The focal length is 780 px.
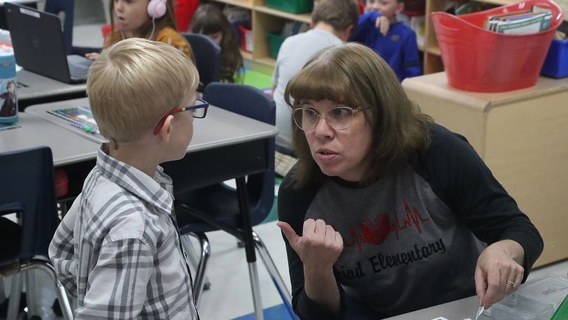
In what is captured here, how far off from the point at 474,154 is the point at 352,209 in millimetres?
257

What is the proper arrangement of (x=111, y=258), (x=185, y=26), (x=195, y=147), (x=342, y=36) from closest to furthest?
1. (x=111, y=258)
2. (x=195, y=147)
3. (x=342, y=36)
4. (x=185, y=26)

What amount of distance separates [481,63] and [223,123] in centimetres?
87

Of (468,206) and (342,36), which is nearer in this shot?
(468,206)

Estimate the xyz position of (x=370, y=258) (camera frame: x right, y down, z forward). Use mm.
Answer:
(166, 189, 1488)

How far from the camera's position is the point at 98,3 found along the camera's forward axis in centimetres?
757

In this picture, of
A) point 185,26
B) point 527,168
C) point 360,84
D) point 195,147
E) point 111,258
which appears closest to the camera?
point 111,258

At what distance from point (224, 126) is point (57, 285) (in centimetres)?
65

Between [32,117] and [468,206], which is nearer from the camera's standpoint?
[468,206]

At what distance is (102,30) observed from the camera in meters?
6.13

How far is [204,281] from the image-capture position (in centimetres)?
275

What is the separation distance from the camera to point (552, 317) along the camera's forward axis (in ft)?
3.72

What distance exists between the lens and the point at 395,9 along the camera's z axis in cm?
392

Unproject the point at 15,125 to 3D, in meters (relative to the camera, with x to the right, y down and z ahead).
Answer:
(-0.80, -0.10, 2.30)

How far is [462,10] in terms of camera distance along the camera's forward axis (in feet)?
11.5

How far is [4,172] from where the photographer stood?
5.94 feet

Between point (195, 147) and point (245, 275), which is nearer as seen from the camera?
point (195, 147)

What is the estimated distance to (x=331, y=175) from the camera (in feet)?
4.69

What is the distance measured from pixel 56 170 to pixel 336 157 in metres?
0.93

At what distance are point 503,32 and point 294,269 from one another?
133 centimetres

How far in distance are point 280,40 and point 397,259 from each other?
4.23m

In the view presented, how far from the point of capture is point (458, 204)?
4.86ft

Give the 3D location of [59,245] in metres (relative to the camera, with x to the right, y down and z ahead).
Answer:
(-0.40, 0.15, 1.40)
